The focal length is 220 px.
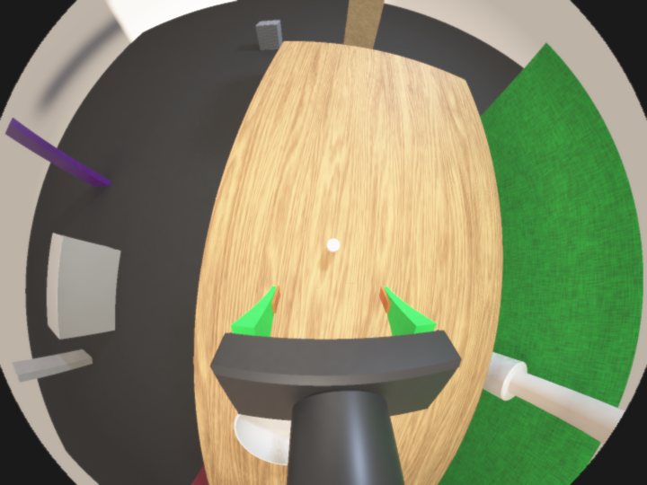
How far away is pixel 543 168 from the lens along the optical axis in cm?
29.3

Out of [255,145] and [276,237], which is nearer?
[276,237]

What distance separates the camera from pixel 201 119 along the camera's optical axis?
1.226 meters

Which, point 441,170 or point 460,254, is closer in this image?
point 460,254

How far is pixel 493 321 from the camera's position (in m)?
0.290

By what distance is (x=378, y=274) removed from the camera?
29.8 centimetres

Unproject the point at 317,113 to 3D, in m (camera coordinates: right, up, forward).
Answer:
(-0.011, 0.234, 0.343)

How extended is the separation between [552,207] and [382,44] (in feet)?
7.505

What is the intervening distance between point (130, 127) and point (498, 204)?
254.2cm

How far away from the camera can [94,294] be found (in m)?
0.782

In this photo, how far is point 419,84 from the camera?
1.231 ft

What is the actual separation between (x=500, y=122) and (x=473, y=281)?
536 mm

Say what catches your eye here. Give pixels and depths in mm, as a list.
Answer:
- cap [332,245]: 287 mm

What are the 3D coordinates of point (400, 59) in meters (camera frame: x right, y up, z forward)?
(0.201, 0.477, 0.393)

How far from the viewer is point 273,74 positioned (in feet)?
1.188

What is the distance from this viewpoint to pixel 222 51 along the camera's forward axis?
4.594ft

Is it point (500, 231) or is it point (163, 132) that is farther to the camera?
point (163, 132)

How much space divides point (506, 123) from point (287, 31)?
2354mm
